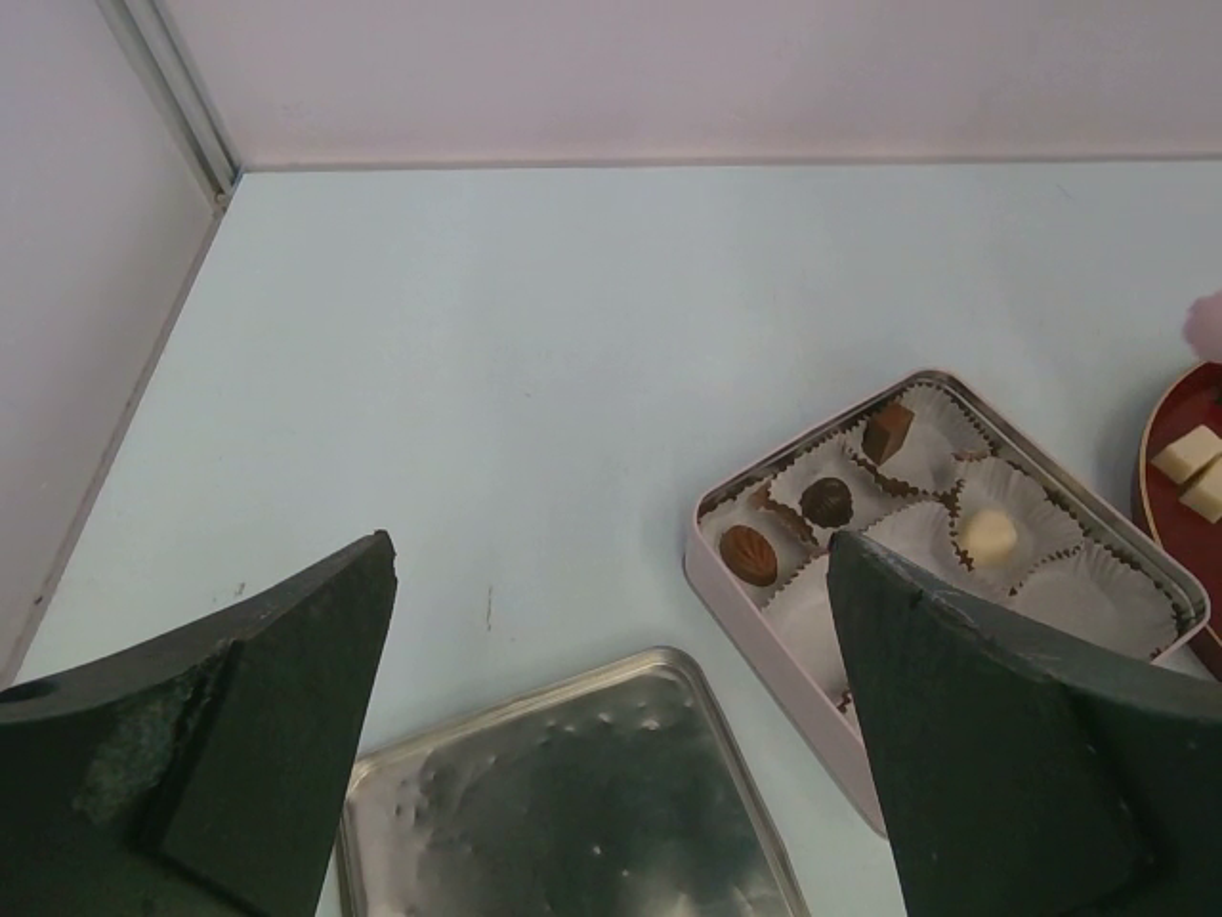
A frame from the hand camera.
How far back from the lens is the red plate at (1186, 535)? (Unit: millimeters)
410 millimeters

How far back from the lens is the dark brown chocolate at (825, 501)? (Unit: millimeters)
408 millimeters

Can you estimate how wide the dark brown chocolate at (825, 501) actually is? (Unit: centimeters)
2.8 centimeters

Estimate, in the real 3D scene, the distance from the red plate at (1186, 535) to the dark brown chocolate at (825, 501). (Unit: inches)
8.0 inches

